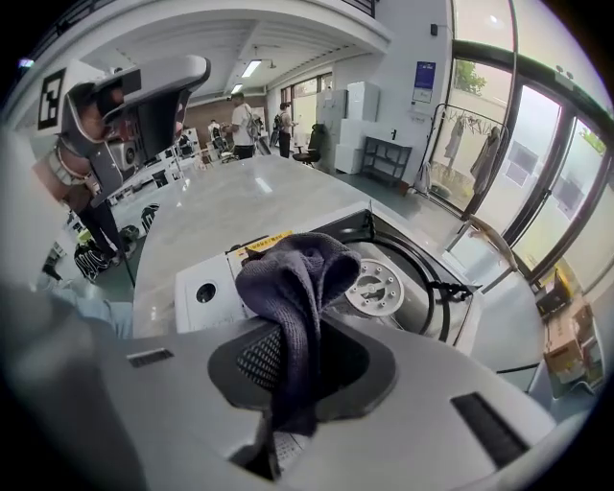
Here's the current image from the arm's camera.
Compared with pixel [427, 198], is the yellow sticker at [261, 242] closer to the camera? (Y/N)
Y
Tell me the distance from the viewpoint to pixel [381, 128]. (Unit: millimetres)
1997 millimetres or so.
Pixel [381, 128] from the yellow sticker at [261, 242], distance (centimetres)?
300.9 centimetres
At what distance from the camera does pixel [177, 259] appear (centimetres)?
24.7 centimetres, roughly.
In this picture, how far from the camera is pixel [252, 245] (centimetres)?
Close to 17.4 centimetres.
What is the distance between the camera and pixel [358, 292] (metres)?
I'd estimate 0.138 metres.
